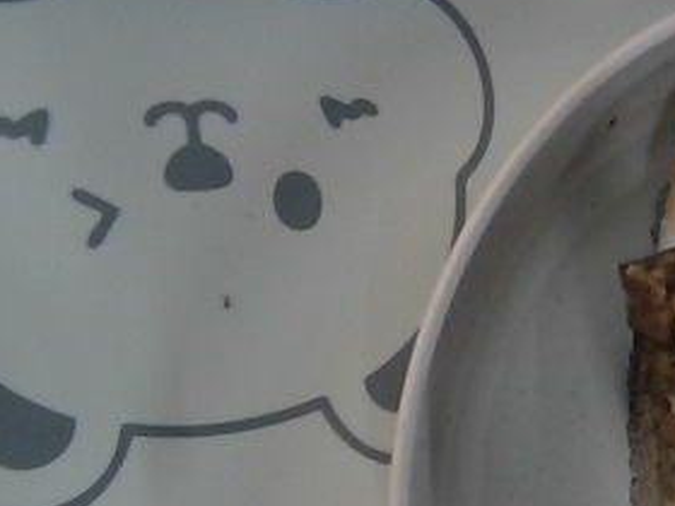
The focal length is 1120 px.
What distance is the surface at x=309, y=18 from the camera at, in centimeters? Round it. Reply in plain English.

The estimated depth of the surface at x=309, y=18 from the camera is 20 cm.

Range to the surface at x=191, y=90, in centimeters? Round it. Reply in plain English.

As far as I can tell, the surface at x=191, y=90 is 20 cm from the camera.

Estimate, in the real 3D scene, the distance from the surface at x=582, y=172 to the surface at x=435, y=444. Use centimeters. Round it. Reply in plain English.

The 3D distance between the surface at x=582, y=172 and the surface at x=435, y=444 comes to 6 cm.

Depth reading at the surface at x=30, y=502, in centimeters? Round it. Reply in plain English.

In this image, the depth of the surface at x=30, y=502 is roughly 19 cm.

Find the depth of the surface at x=543, y=461. Use centimeters. Round it. Reply in plain English.

The scene depth at the surface at x=543, y=461 is 21 cm.

Estimate, in the real 3D scene, the distance from the surface at x=543, y=461 to the surface at x=191, y=90. Use centimeters. Round it. Reply in plain English.

The vector from the surface at x=543, y=461 to the surface at x=191, y=90 has a length of 10 cm.

Where along the depth axis is the surface at x=435, y=444, counting from the camera, in centimeters? Round it. Reply in plain English.

In camera coordinates, the surface at x=435, y=444 has a depth of 20 cm.

